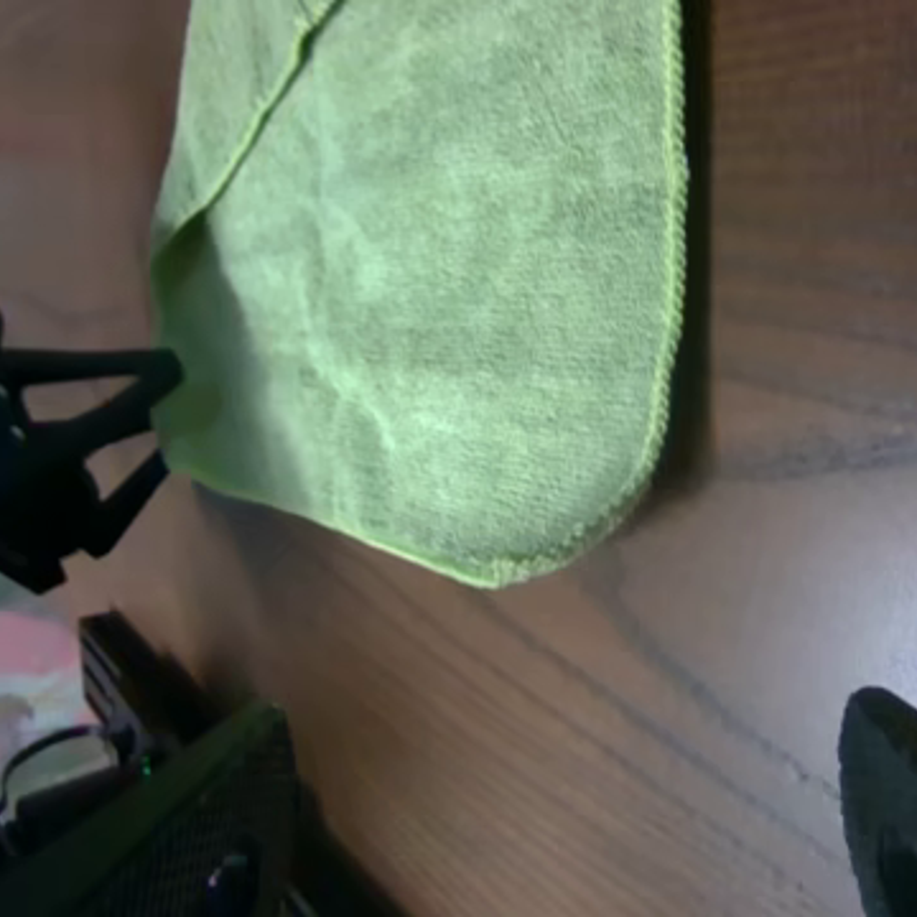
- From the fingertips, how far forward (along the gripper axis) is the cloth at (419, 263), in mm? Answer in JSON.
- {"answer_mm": 168}
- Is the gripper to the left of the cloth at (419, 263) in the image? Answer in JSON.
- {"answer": false}
